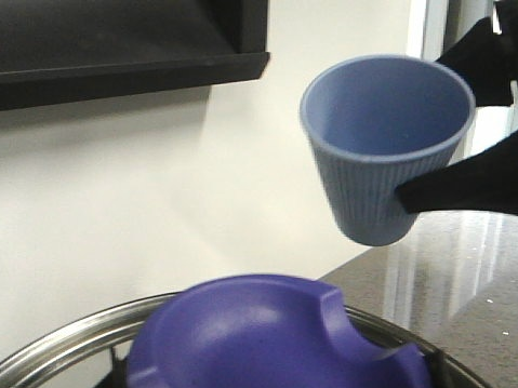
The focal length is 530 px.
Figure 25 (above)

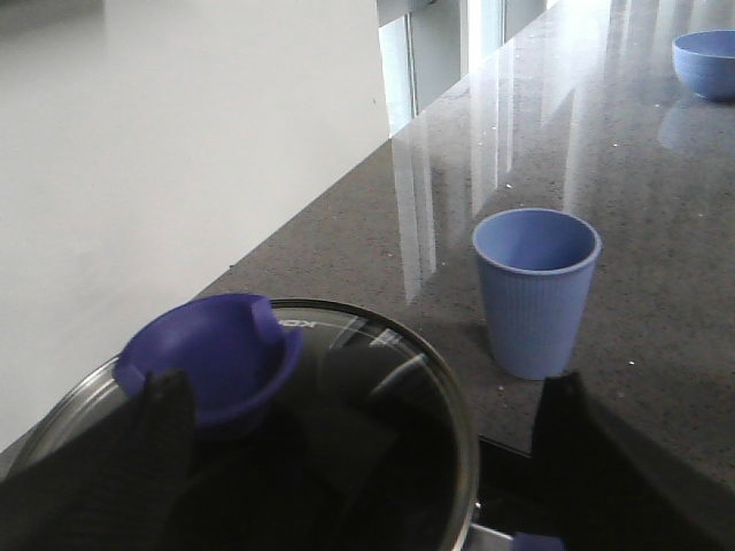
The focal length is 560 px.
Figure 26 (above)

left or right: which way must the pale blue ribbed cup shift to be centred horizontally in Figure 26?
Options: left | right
left
